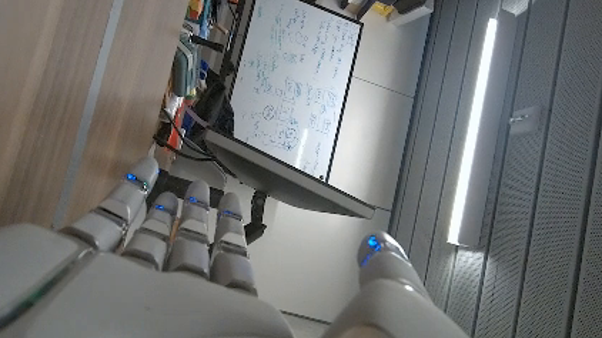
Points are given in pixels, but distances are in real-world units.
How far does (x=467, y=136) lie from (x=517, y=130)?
0.746ft

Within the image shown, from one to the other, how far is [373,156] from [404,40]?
3.275 feet

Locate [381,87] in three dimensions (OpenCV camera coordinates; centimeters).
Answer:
(63.9, -60.9, 281.7)

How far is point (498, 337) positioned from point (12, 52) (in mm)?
1943

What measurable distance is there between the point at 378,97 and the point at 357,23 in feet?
1.85

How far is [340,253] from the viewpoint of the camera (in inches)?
97.21

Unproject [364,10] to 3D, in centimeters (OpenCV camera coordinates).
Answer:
(47.5, -114.9, 272.6)

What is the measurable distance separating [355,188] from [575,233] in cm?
132.1

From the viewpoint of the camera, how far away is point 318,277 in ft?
7.85

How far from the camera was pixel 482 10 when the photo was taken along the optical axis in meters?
2.43

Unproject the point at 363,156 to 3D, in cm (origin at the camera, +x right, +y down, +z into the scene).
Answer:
(47.4, -8.4, 265.5)

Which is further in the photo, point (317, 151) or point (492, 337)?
point (317, 151)

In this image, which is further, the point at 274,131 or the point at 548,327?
the point at 274,131

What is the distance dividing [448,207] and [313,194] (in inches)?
67.77

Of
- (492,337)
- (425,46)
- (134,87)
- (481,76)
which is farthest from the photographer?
(425,46)

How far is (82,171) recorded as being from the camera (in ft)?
0.81

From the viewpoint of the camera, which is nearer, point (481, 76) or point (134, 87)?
point (134, 87)

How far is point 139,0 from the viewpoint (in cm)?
30.0

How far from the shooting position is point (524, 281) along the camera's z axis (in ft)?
5.15

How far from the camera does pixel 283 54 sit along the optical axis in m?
2.32

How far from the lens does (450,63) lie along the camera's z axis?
2570 mm

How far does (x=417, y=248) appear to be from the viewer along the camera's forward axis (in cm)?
224.4

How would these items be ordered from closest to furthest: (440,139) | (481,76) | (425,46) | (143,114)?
(143,114) → (481,76) → (440,139) → (425,46)
